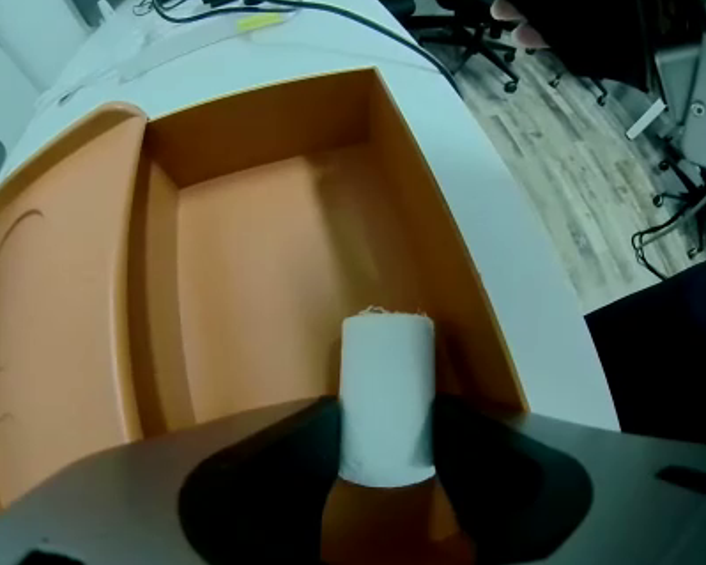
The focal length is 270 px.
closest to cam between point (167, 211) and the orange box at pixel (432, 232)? Depth-wise, of point (167, 211) and the orange box at pixel (432, 232), the nearer is the orange box at pixel (432, 232).
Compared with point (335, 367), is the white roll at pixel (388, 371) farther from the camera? No.
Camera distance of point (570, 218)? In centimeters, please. Looking through the camera, point (570, 218) is about 99.7cm away.
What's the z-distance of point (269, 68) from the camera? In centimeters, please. The camera is separated from point (269, 68) by 20.6cm.
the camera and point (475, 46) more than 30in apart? Yes.
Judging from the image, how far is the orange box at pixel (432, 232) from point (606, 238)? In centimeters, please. Between the orange box at pixel (432, 232) and point (606, 238), the distance is 146.5cm.
